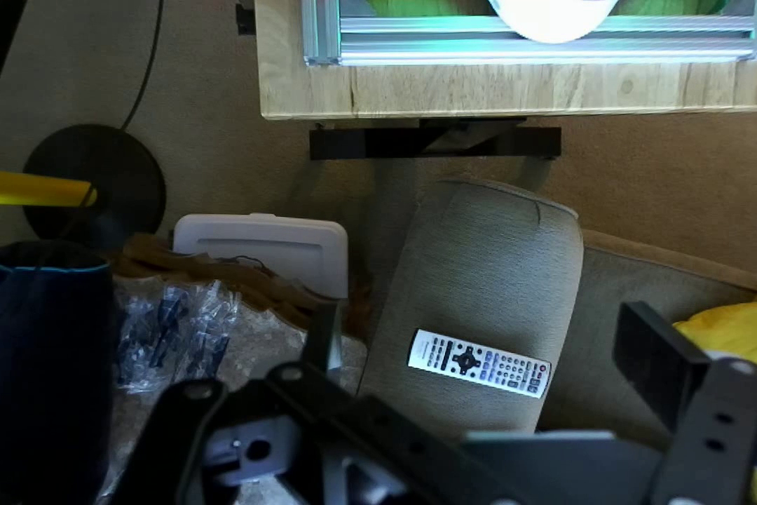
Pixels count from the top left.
Prompt: To grasp the remote, what opening width is needed (cm)? Reply in plain English.
Response: I'd say 5.2 cm.

Prompt: How long is the remote in reality (cm)? Reply in plain English.
Response: Probably 19.7 cm.

Prompt: camera to the remote distance pls
(Unit: cm) Reply in plain English.
Response: Roughly 70.3 cm from the viewpoint.

